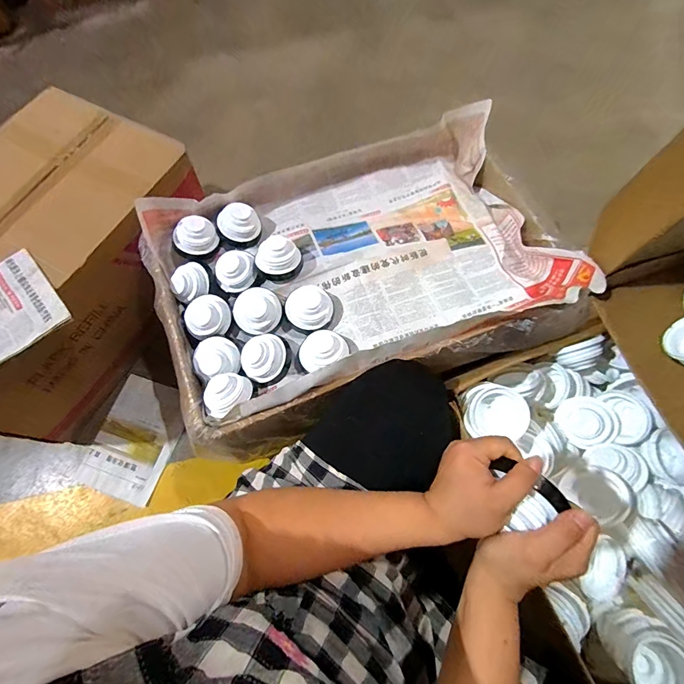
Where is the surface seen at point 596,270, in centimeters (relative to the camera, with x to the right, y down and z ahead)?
(39.3, -11.0, 60.2)

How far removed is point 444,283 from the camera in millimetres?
696

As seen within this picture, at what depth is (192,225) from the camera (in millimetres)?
662

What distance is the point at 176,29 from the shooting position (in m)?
1.33

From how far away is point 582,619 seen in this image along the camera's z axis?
1.640ft

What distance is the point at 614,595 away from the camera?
512 mm

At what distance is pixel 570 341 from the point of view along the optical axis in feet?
2.04

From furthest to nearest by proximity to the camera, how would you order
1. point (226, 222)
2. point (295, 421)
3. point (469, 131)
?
1. point (469, 131)
2. point (226, 222)
3. point (295, 421)

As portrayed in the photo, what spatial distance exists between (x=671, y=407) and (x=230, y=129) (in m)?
1.27

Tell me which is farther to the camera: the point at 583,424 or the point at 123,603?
the point at 583,424

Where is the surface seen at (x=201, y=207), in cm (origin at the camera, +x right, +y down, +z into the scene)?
(-26.4, -25.1, 68.0)

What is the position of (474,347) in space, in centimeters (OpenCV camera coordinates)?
(21.1, 1.0, 61.0)

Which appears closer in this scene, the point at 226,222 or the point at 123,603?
the point at 123,603

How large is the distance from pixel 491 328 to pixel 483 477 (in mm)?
340

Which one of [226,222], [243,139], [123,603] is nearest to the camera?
[123,603]

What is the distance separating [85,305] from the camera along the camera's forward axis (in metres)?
0.68

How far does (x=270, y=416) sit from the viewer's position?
1.835 ft

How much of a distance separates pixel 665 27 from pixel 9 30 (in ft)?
7.59

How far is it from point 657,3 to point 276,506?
2027 mm

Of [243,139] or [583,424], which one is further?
[243,139]

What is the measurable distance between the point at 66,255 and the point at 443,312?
83.0 cm

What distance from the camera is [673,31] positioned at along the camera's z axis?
4.455ft

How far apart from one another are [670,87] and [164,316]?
1.86m
